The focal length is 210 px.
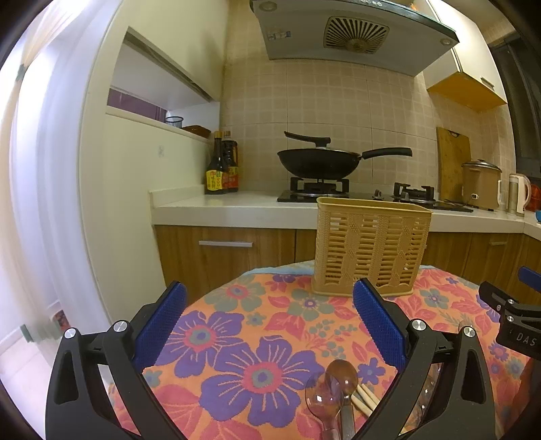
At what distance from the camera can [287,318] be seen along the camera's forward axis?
26.1cm

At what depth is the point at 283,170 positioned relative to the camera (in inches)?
41.11

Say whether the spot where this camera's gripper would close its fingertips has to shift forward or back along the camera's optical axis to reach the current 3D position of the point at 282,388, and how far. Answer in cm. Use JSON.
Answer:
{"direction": "forward", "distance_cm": 2.2}

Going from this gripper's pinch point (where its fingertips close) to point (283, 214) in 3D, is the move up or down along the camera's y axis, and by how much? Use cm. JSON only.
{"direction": "up", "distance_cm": 5.7}

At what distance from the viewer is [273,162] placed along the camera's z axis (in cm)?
104.1

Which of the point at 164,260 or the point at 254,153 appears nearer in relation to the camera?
the point at 164,260

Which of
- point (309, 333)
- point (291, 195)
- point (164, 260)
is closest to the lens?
point (309, 333)

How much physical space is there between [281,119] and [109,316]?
108.4 centimetres

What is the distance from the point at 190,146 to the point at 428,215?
0.794m

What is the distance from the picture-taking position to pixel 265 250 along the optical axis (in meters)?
0.519

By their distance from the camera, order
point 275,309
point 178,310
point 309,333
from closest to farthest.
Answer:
1. point 178,310
2. point 309,333
3. point 275,309

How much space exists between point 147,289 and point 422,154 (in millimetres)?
1423

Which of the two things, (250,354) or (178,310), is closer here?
(178,310)

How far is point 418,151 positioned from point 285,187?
81.6 centimetres

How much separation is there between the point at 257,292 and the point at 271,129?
90.8 centimetres

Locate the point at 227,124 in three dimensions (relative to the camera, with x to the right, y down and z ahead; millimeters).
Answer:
(-231, -541, 1020)

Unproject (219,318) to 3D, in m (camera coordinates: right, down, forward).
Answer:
(-0.069, 0.128, 0.257)

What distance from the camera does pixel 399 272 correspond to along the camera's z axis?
0.924 ft

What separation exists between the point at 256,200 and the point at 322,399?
1.720 ft

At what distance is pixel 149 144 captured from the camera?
0.489 m

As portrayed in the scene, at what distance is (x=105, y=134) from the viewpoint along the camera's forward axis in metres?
0.315

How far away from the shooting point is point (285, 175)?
3.439ft

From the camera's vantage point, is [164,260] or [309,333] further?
[164,260]

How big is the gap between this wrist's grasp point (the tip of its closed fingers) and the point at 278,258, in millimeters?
394

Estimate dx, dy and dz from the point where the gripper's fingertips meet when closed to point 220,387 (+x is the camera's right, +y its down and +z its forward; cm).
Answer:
(-4.8, 12.1, 2.0)

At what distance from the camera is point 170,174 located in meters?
0.615

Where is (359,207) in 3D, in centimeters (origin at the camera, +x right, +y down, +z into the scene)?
(12.4, -2.3, 26.8)
